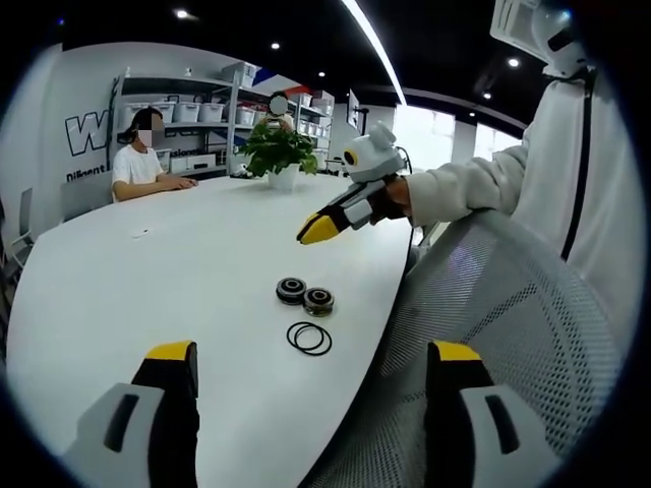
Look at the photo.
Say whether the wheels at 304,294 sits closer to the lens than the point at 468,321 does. no
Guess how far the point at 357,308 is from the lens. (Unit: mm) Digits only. 293
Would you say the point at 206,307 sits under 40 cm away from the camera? yes
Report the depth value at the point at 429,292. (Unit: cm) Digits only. 28.0
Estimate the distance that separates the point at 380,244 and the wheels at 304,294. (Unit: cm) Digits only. 28.2
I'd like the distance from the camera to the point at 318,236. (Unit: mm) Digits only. 278
